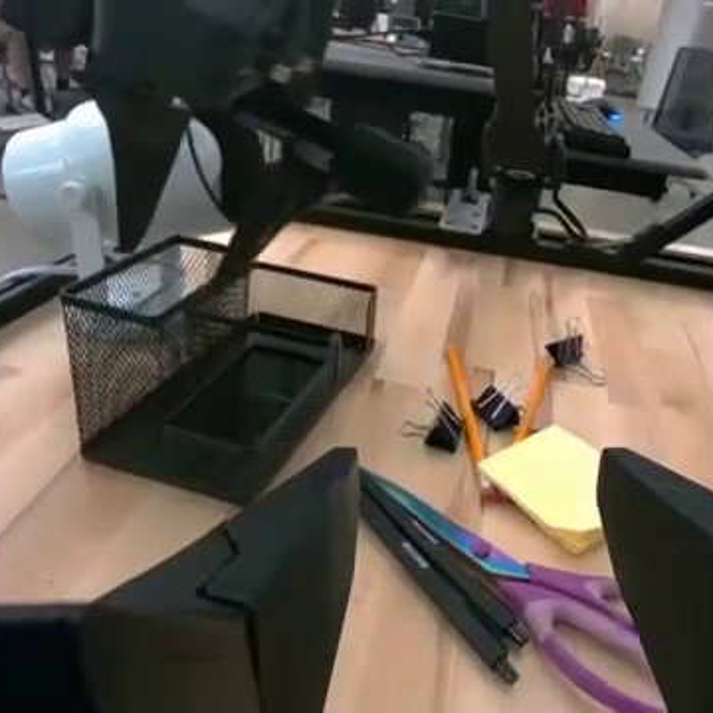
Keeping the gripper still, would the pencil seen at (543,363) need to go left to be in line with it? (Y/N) Y
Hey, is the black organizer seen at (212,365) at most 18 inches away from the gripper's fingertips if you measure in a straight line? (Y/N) Y
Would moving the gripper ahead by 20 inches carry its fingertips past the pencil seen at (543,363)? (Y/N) Y
